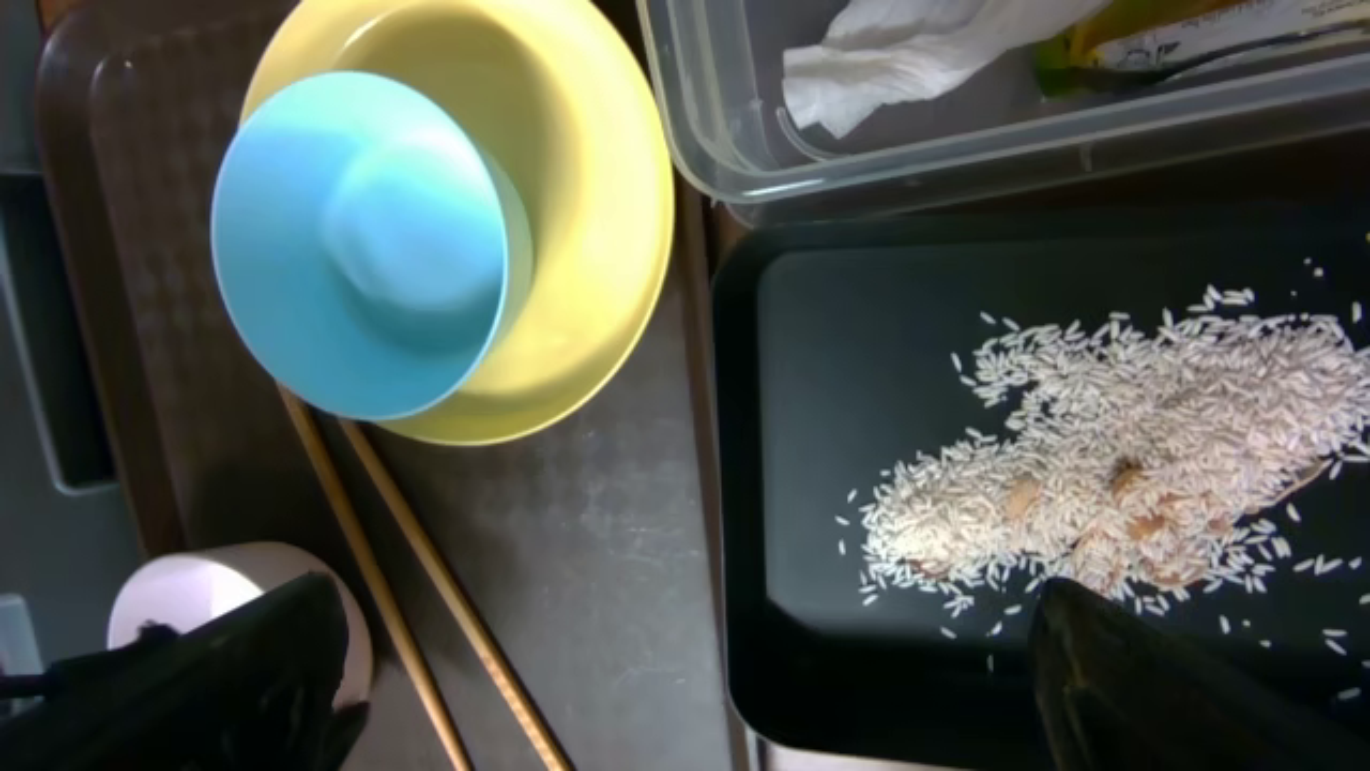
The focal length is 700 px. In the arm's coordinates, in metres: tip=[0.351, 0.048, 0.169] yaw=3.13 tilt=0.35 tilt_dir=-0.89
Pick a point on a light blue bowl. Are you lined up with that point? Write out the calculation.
Light blue bowl: at (369, 266)
Spot straight below the gripper: (785, 401)
Gap right in the image ≈ -0.177 m
Gap up in the image ≈ 0.049 m
Image right, in the arm's axes = (cos(yaw), sin(yaw)) = (cos(3.13), sin(3.13)) = (-1.000, 0.012)
Image up, in the arm's axes = (-sin(yaw), cos(yaw)) = (-0.012, -1.000)
Move = gap right × image right + gap up × image up = -0.177 × (-1.000, 0.012) + 0.049 × (-0.012, -1.000) = (0.176, -0.051) m
Target = tip + move = (0.351, 0.048) + (0.176, -0.051) = (0.527, -0.003) m
Distance to move = √(0.176² + (-0.051)²) = 0.183 m
Lined up (within 0.02 m)? 0.183 ≥ 0.02, so no
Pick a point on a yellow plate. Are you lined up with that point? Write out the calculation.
Yellow plate: at (525, 65)
Spot straight below the gripper: (785, 401)
Gap right in the image ≈ -0.101 m
Gap up in the image ≈ 0.125 m
Image right, in the arm's axes = (cos(yaw), sin(yaw)) = (cos(3.13), sin(3.13)) = (-1.000, 0.012)
Image up, in the arm's axes = (-sin(yaw), cos(yaw)) = (-0.012, -1.000)
Move = gap right × image right + gap up × image up = -0.101 × (-1.000, 0.012) + 0.125 × (-0.012, -1.000) = (0.100, -0.126) m
Target = tip + move = (0.351, 0.048) + (0.100, -0.126) = (0.451, -0.078) m
Distance to move = √(0.100² + (-0.126)²) = 0.161 m
Lined up (within 0.02 m)? 0.161 ≥ 0.02, so no
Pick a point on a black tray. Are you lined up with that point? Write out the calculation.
Black tray: at (848, 300)
Spot straight below the gripper: (785, 401)
Gap right in the image ≈ 0.022 m
Gap up in the image ≈ 0.038 m
Image right, in the arm's axes = (cos(yaw), sin(yaw)) = (cos(3.13), sin(3.13)) = (-1.000, 0.012)
Image up, in the arm's axes = (-sin(yaw), cos(yaw)) = (-0.012, -1.000)
Move = gap right × image right + gap up × image up = 0.022 × (-1.000, 0.012) + 0.038 × (-0.012, -1.000) = (-0.022, -0.038) m
Target = tip + move = (0.351, 0.048) + (-0.022, -0.038) = (0.329, 0.010) m
Distance to move = √((-0.022)² + (-0.038)²) = 0.044 m
Lined up (within 0.02 m)? 0.044 ≥ 0.02, so no
